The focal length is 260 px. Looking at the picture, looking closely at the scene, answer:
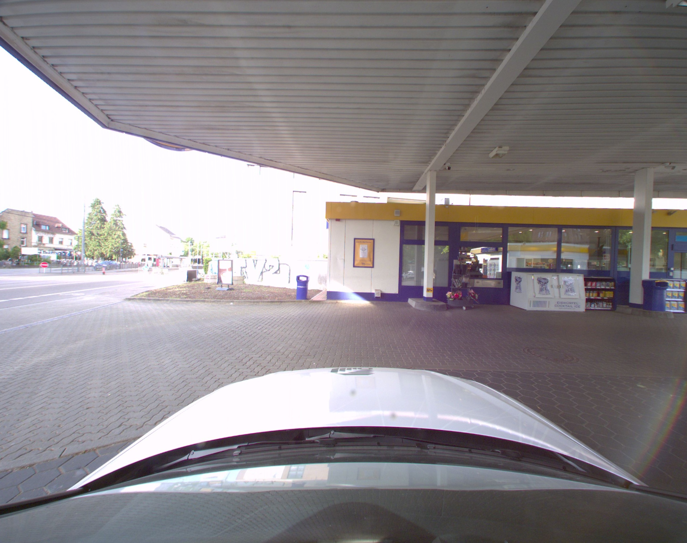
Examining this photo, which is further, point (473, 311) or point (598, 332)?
point (473, 311)

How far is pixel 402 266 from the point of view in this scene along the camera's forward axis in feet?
30.9

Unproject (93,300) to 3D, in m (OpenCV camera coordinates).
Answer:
(-11.54, 1.35, 11.65)

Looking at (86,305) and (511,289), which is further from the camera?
(86,305)

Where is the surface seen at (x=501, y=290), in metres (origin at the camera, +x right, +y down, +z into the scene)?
(5.52, 0.75, 9.24)

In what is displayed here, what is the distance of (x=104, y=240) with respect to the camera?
6571 centimetres

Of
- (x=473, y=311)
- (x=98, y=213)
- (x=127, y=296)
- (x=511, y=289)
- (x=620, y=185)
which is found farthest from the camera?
(x=98, y=213)

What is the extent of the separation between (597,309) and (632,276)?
4.76ft

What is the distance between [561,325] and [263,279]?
1555 cm

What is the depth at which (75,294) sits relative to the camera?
529 inches

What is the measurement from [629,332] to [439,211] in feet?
18.9

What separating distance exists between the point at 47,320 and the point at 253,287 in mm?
8752

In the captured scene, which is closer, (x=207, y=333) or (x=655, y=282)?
(x=207, y=333)

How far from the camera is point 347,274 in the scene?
30.8 feet

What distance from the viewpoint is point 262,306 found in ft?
29.2

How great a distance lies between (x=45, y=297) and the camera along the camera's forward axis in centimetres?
1233

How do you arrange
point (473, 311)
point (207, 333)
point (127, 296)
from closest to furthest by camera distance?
point (207, 333), point (473, 311), point (127, 296)

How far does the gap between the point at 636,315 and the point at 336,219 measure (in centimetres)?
979

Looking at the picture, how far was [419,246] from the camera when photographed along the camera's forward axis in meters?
9.40

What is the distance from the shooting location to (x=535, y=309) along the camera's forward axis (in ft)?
26.9

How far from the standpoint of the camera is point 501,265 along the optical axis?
911 centimetres

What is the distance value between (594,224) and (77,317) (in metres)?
17.2

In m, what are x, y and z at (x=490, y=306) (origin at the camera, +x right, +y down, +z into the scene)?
(4.90, 1.23, 8.87)
